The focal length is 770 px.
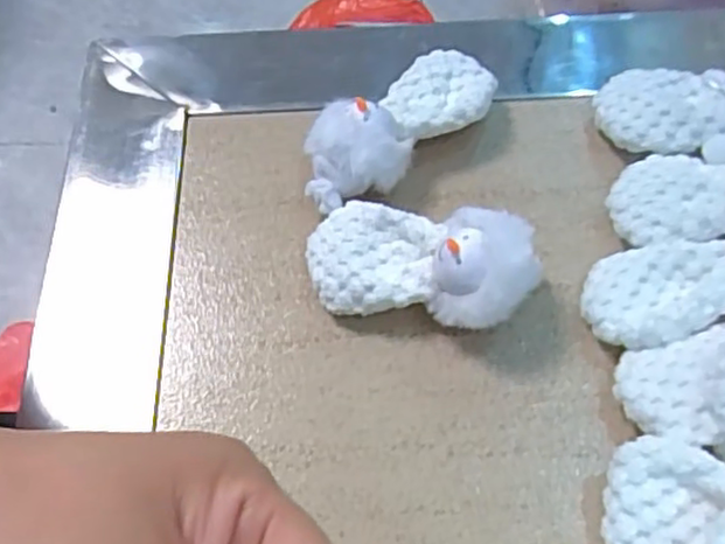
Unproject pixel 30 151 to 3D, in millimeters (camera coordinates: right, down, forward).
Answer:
(-518, -189, 1211)

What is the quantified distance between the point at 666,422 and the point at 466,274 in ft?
0.257

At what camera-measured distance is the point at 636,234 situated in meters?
0.286

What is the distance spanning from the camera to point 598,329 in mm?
271

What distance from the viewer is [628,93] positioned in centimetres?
31.2

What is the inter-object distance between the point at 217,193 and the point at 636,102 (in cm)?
17.3

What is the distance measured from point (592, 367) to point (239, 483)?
0.154m

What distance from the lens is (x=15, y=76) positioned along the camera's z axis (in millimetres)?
1280

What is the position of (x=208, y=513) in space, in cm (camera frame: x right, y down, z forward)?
(-3.2, 5.0, 16.1)

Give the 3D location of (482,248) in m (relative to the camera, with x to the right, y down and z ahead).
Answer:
(0.040, -0.008, 0.260)

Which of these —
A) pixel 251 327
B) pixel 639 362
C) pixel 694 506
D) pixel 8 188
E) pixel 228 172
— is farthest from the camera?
pixel 8 188

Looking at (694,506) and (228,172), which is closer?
(694,506)

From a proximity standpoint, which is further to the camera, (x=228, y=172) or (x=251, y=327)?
(x=228, y=172)

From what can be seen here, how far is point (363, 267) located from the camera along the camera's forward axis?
0.277 metres

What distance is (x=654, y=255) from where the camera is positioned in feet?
0.913

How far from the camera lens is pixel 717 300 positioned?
26.5 centimetres

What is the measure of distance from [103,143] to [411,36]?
14.4 centimetres

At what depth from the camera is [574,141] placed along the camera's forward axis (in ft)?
1.070

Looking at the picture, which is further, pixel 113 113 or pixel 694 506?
pixel 113 113

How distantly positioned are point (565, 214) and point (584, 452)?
97 millimetres

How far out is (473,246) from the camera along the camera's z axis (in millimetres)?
261

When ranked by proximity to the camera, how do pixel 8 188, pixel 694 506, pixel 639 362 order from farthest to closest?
1. pixel 8 188
2. pixel 639 362
3. pixel 694 506

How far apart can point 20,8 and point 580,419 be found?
1.394 meters
